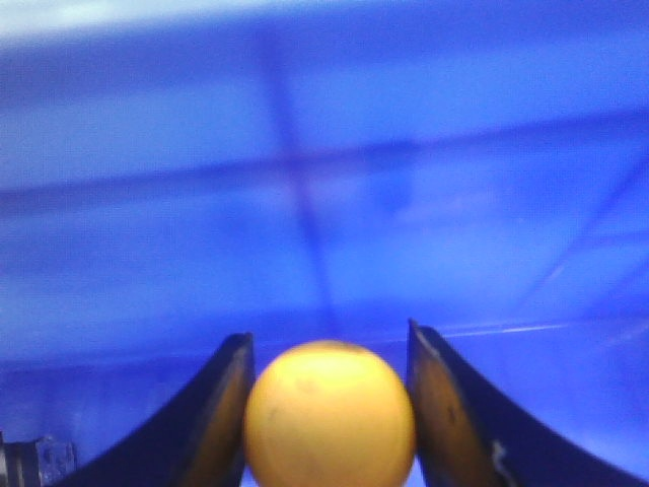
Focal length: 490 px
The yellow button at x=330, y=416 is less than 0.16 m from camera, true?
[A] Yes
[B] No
A
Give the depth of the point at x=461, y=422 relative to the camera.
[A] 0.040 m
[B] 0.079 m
B
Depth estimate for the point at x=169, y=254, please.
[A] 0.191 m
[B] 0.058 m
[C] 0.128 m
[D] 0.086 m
C
